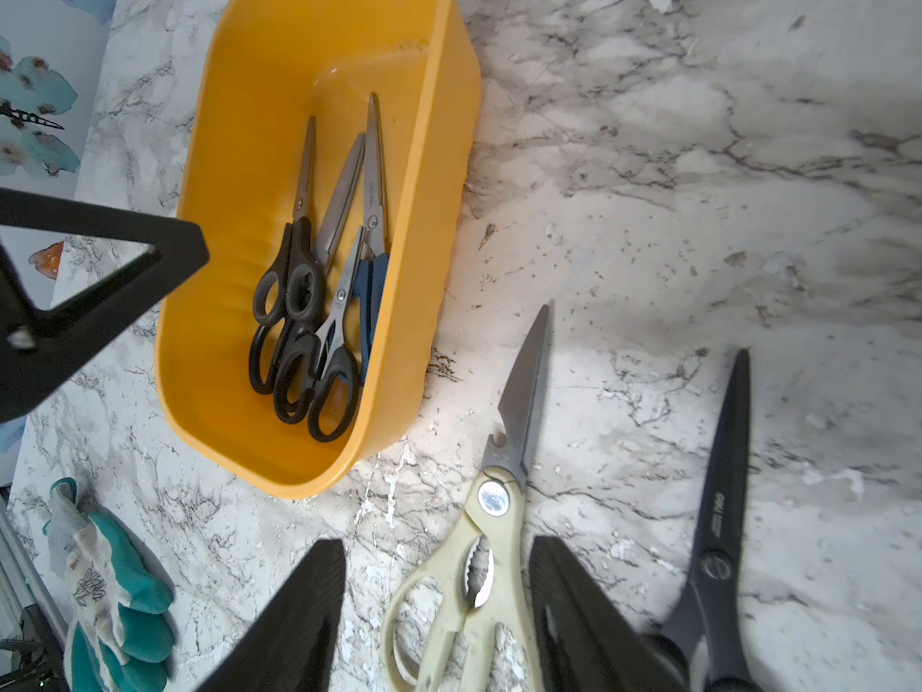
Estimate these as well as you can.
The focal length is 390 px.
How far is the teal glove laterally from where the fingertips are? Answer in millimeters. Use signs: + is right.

-236

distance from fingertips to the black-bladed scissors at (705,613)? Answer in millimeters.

123

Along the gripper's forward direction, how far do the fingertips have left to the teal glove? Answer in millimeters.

108

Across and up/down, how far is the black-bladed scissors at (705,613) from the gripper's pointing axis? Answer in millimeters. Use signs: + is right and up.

[104, -60]

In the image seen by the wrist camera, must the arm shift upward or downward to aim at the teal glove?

down

